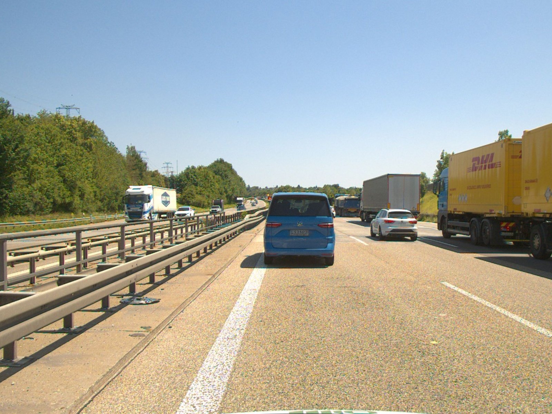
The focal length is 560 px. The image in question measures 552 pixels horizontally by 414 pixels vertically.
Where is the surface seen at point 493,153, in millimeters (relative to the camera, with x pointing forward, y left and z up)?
(21192, -8440, 1962)

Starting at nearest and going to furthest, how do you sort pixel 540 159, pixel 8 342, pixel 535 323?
pixel 8 342
pixel 535 323
pixel 540 159

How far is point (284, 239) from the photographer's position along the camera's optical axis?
1395 cm

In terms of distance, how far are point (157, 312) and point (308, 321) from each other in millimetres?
2090

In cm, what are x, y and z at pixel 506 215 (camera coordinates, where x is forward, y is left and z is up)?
(2011, -847, -31)

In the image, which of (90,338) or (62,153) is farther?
(62,153)

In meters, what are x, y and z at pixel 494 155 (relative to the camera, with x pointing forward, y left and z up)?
(21.18, -8.44, 1.89)

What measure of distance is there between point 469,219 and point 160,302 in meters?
20.6

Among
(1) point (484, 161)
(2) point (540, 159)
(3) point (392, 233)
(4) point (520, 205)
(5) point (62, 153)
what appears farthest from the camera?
(5) point (62, 153)

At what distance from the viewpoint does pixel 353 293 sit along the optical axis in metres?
9.89

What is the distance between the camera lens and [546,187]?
54.8 feet

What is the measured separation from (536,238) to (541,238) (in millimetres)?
395

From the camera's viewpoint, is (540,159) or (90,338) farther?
(540,159)

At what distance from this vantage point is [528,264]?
600 inches

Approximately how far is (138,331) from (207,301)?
2508 mm

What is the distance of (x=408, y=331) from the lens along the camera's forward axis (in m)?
6.81

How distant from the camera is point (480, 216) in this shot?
27.4 meters

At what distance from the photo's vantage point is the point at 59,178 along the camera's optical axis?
75.1m

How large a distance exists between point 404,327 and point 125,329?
3.43 metres

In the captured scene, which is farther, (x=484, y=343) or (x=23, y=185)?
(x=23, y=185)

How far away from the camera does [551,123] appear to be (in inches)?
646

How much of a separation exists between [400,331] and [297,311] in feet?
5.95

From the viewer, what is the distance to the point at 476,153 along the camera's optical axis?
2330cm
